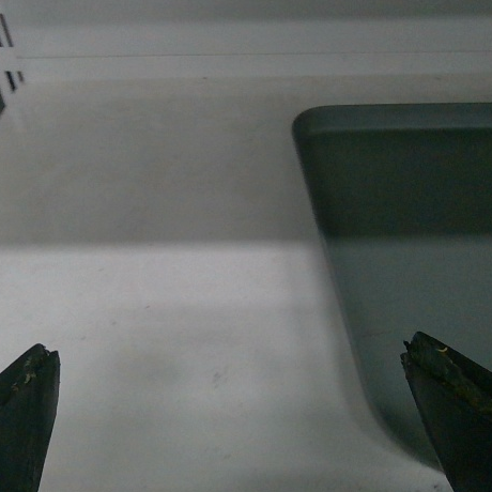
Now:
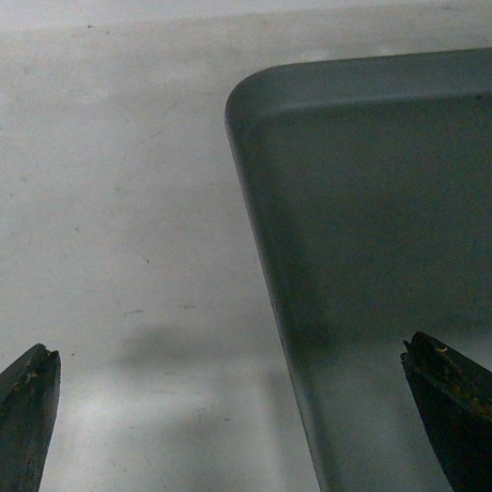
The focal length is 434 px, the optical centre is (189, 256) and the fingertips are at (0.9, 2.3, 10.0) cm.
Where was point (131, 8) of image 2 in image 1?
[231, 68]
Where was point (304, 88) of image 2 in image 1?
[338, 119]
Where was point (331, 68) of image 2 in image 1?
[356, 109]
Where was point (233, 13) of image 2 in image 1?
[296, 75]
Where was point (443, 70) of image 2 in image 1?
[429, 114]
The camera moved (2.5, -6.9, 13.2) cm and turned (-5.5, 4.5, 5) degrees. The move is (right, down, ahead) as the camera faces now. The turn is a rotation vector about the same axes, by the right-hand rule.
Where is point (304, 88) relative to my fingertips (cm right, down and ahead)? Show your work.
Same point in image 1: (338, 119)
Lens distortion: small
With the camera's turn undone = (338, 119) rotated by (5.5, -4.5, -5) degrees = (291, 64)
Shift in y = 64 − 88 = -24 px
Pixels from centre = 64 − 256 = -192 px
Depth = (focal length × move down − pixels from centre × move ahead) ÷ shift = (434 × (-6.9) − (-192) × 13.2) ÷ (-24) = (-2994.6 − (-2534.4)) ÷ (-24) = -460.2 ÷ (-24) = 19.2 cm
Right of the camera = (x − centre x) × depth ÷ focal length = (304 − 189) × 19.2 ÷ 434 = 5.1 cm
Down from the camera = (y − centre y) × depth ÷ focal length = (88 − 256) × 19.2 ÷ 434 = -7.4 cm
Offset = (right, down, depth) − fingertips = (5.1, -7.4, 19.2) − (0.9, 2.3, 10.0) = (4.2, -9.7, 9.2) cm
Is that point where the fingertips would close? no
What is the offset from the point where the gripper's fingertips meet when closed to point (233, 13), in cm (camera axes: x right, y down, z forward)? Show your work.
Same point in image 1: (296, 75)
Lens distortion: small
With the camera's turn undone = (296, 75) rotated by (5.5, -4.5, -5) degrees = (246, 20)
Shift in x = 246 − 233 = 13 px
Pixels from centre = 246 − 189 = 57 px
Depth = (focal length × move right − pixels from centre × move ahead) ÷ shift = (434 × 2.5 − 57 × 13.2) ÷ 13 = (1085 − 752.4) ÷ 13 = 332.6 ÷ 13 = 25.6 cm
Right of the camera ≈ 2.6 cm
Down from the camera ≈ -14.5 cm
Offset = (right, down, depth) − fingertips = (2.6, -14.5, 25.6) − (0.9, 2.3, 10.0) = (1.7, -16.8, 15.6) cm
Is that point where the fingertips would close? no
